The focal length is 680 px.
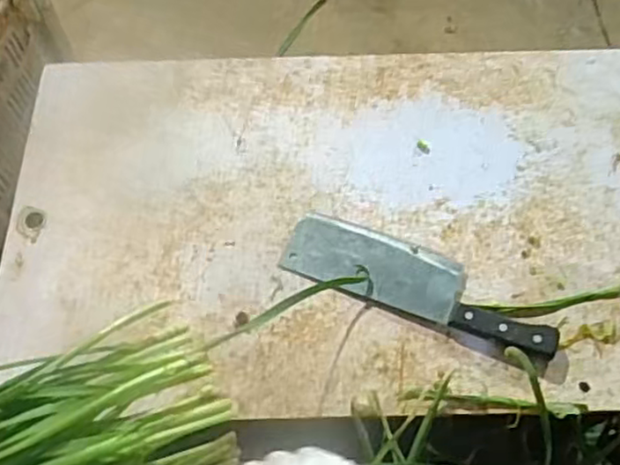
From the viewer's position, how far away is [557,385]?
606 mm

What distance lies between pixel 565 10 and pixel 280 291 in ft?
2.682

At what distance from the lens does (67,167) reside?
745mm

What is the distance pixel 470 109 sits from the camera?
729 mm

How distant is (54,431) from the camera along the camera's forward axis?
411 millimetres

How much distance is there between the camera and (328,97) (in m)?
0.753

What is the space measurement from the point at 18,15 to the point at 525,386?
0.721 m

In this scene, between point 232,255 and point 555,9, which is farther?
point 555,9

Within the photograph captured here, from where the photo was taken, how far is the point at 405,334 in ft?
2.083

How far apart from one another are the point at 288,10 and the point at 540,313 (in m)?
0.821

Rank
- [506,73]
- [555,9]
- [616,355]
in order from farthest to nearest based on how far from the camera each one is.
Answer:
[555,9], [506,73], [616,355]

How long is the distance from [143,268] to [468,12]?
2.611 ft

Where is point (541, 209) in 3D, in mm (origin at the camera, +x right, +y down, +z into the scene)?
(233, -24, 678)

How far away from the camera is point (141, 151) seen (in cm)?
74.6

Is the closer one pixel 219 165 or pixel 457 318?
pixel 457 318

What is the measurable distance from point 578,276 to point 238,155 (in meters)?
0.368

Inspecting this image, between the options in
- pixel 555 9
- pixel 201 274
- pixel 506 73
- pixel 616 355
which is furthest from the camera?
pixel 555 9

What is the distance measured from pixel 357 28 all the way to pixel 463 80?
19.80 inches

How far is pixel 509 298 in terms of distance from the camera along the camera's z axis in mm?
640

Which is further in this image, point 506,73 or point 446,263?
point 506,73

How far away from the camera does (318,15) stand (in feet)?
4.020

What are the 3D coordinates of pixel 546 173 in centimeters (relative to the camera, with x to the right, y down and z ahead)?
(24.3, -6.0, 69.1)

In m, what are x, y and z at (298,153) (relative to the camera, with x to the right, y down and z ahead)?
(-0.012, -0.084, 0.726)
